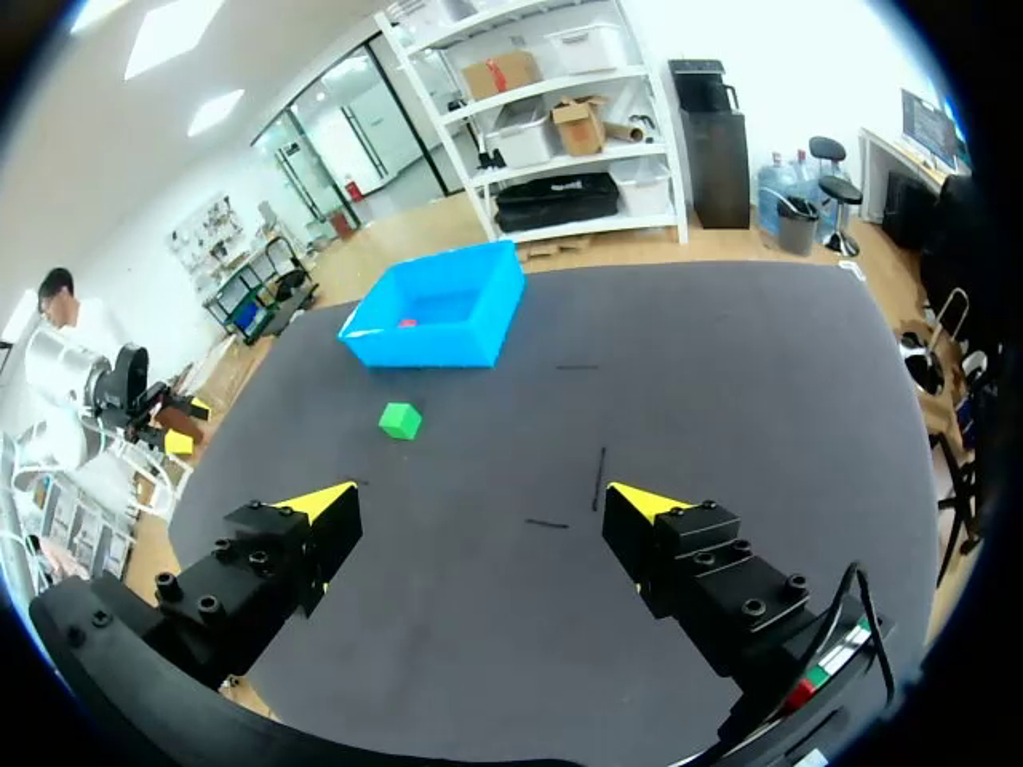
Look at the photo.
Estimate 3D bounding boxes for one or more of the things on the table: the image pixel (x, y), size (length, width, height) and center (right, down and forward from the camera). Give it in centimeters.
- green cube: [398, 421], [3.5, 3.4, 2.7], [-12.0, 4.6, 36.1] cm

